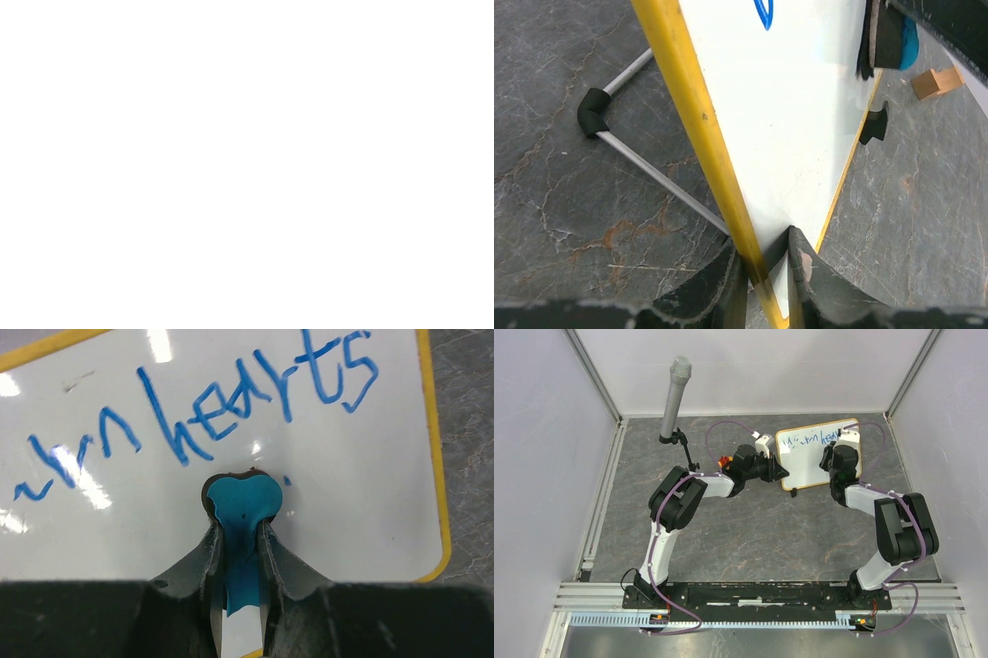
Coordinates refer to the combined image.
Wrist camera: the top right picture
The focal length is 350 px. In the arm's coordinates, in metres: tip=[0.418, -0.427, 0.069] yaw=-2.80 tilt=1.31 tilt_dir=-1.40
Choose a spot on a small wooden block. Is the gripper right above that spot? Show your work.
Small wooden block: at (936, 82)
Going straight down, the gripper lands at: (766, 236)
Offset right in the image: about 0.240 m
Offset up in the image: about 0.213 m
Image right, in the arm's axes = (cos(yaw), sin(yaw)) = (cos(-2.80), sin(-2.80)) = (-0.942, -0.335)
Image up, in the arm's axes = (-sin(yaw), cos(yaw)) = (0.335, -0.942)
Move = offset right * image right + offset up * image up = 0.240 * (-0.942, -0.335) + 0.213 * (0.335, -0.942) = (-0.155, -0.281) m
New position = tip + move = (0.418, -0.427) + (-0.155, -0.281) = (0.263, -0.708) m
Distance to move = sqrt((-0.155)^2 + (-0.281)^2) = 0.321 m
Lined up (within 0.02 m)? 0.321 >= 0.02, so no
